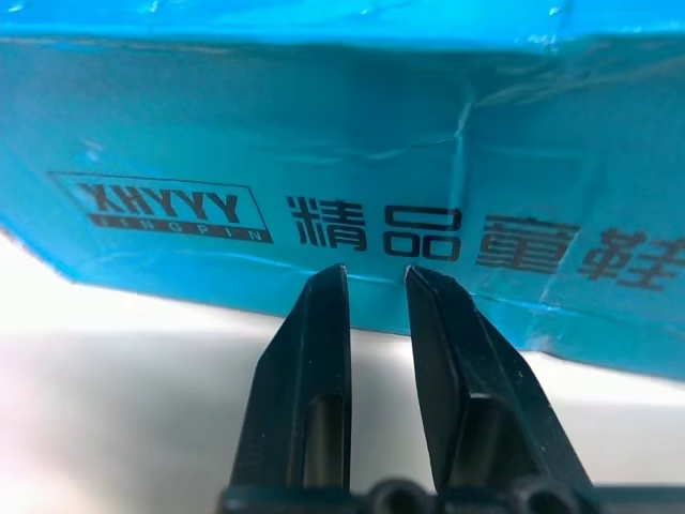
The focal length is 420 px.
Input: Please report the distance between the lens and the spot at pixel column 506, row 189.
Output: about 3.1 inches
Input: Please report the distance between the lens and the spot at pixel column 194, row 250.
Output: about 4.6 inches
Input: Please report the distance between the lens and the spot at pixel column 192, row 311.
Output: about 5.7 inches
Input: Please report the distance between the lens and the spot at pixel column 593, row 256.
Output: about 3.4 inches
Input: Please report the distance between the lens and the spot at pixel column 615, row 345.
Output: about 4.3 inches
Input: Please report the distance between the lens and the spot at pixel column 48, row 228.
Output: about 5.0 inches
